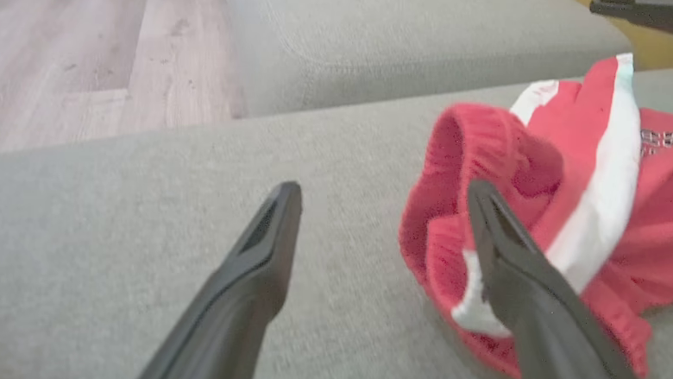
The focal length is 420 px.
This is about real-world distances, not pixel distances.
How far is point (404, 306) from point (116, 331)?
0.116m

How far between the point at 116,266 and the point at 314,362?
103 millimetres

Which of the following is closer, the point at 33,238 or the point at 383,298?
the point at 383,298

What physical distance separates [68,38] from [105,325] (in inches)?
53.17

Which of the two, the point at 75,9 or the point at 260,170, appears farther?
the point at 75,9

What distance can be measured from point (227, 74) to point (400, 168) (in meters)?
0.961

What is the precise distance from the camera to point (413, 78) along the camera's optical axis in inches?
19.12

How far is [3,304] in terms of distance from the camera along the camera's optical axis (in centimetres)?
18.9

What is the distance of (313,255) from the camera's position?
8.11 inches

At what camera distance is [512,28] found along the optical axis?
53.6cm

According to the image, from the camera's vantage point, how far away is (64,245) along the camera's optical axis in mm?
214

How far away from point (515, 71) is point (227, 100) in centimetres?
71.2

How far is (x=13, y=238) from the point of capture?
0.218 meters

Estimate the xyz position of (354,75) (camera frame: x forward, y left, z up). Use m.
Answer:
(0.473, -0.021, 0.129)

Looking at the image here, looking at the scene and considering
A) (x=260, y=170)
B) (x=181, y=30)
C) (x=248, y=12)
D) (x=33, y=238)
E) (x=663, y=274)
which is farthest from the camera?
(x=181, y=30)

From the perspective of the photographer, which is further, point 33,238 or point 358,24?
point 358,24

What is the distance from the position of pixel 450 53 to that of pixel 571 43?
0.632ft

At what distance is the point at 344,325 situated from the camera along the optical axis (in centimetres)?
17.9

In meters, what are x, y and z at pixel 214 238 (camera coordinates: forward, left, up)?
(0.216, 0.059, -0.024)

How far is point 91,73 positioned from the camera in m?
1.095

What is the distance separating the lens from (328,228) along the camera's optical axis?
22.1cm

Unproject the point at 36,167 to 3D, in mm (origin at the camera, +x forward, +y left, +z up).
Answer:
(264, 176, 13)

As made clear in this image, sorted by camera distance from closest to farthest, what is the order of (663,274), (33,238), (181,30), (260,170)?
(663,274), (33,238), (260,170), (181,30)
